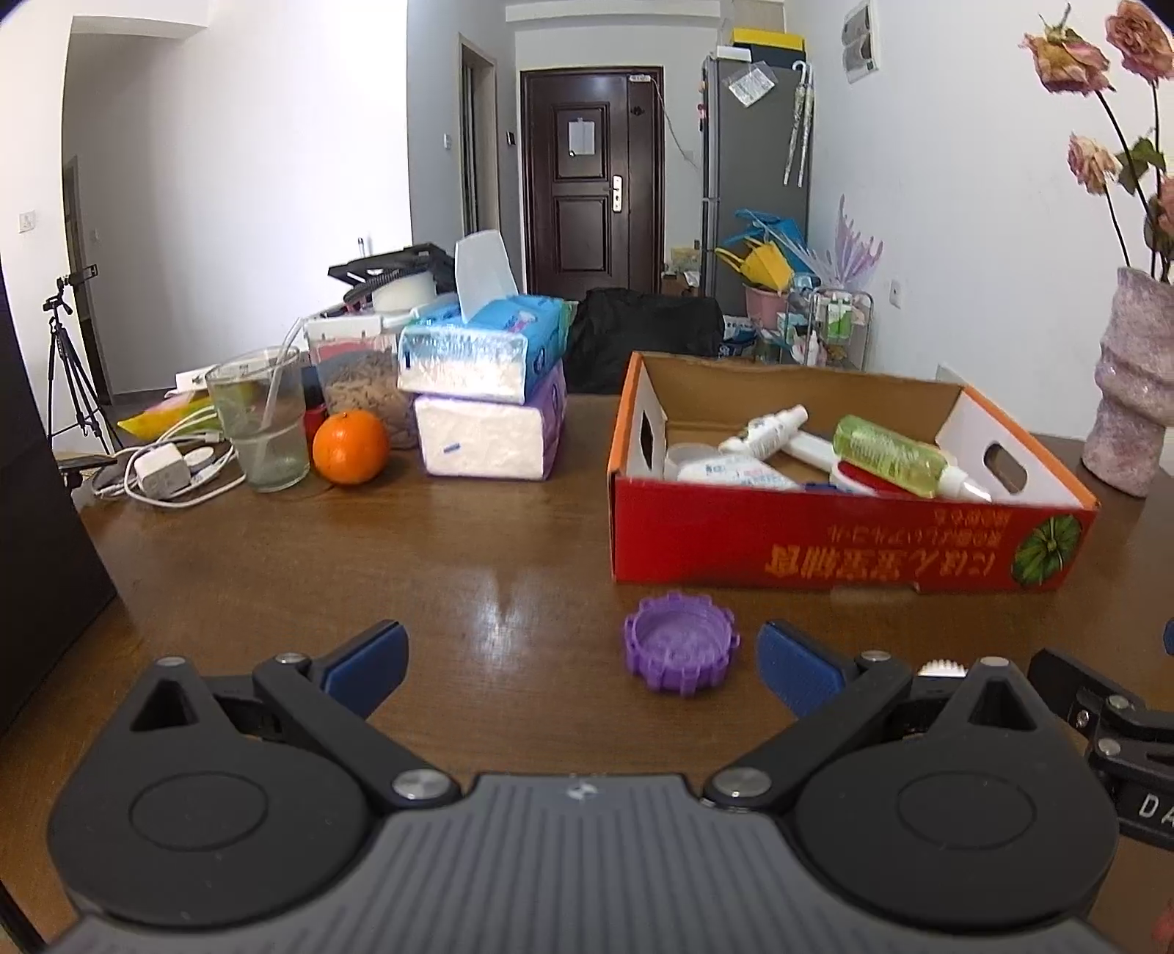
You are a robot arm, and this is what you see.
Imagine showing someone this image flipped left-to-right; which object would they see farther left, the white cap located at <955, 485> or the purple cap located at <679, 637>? the white cap
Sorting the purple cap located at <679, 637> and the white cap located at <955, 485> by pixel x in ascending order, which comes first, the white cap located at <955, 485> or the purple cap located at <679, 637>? the purple cap
